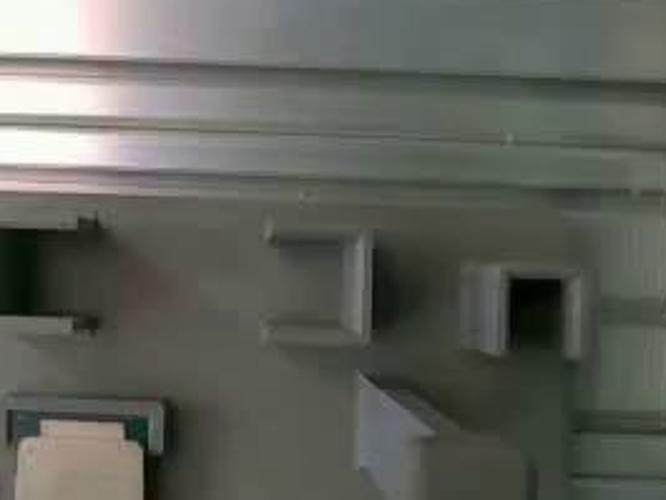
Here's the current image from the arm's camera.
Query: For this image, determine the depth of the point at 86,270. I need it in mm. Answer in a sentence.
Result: The point at 86,270 is at a depth of 346mm.
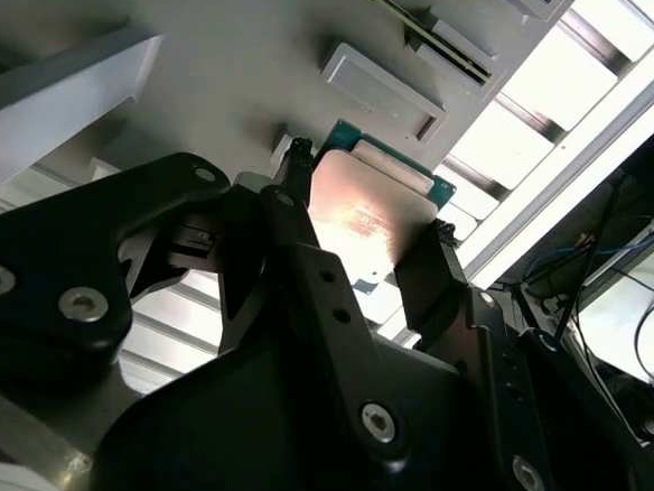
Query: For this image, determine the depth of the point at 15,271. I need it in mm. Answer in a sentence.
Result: The point at 15,271 is at a depth of 63mm.
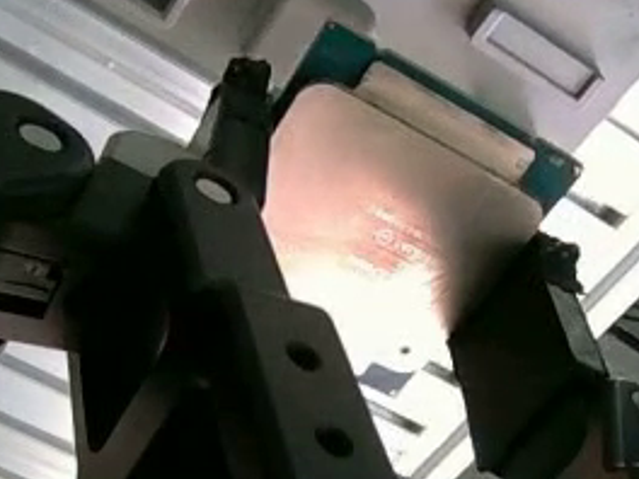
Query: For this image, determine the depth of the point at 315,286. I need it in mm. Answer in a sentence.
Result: The point at 315,286 is at a depth of 150mm.
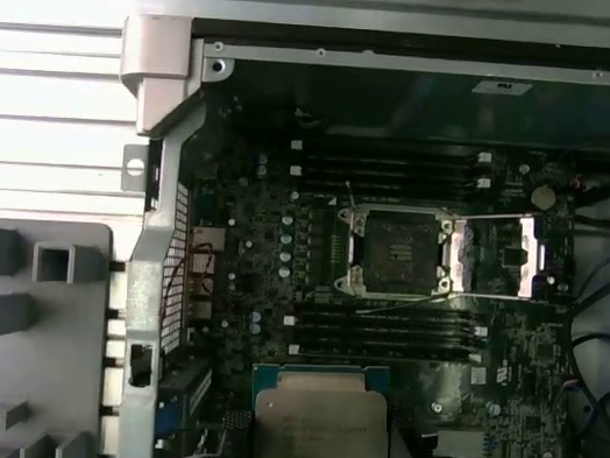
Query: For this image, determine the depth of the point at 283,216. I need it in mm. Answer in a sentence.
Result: The point at 283,216 is at a depth of 365mm.
